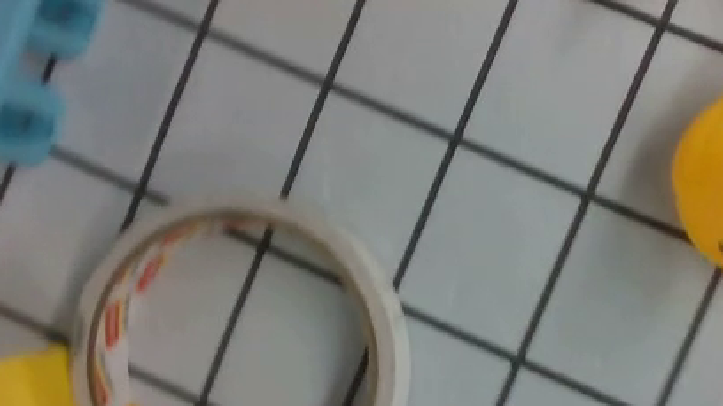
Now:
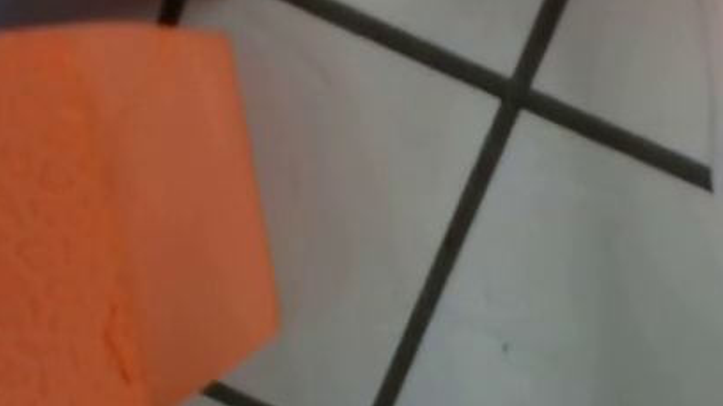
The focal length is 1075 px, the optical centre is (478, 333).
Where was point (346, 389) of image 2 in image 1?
out of view
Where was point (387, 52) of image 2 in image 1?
out of view
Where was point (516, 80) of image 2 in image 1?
out of view
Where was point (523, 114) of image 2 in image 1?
out of view
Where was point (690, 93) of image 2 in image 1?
out of view
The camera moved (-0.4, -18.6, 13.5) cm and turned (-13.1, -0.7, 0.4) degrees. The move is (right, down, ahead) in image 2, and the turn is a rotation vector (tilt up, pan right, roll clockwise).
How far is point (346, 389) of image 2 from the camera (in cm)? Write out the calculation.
Same point in image 1: out of view, so can't triangulate
Depth ≈ 14.5 cm
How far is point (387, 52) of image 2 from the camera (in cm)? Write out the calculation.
Same point in image 1: out of view, so can't triangulate
Depth ≈ 13.4 cm
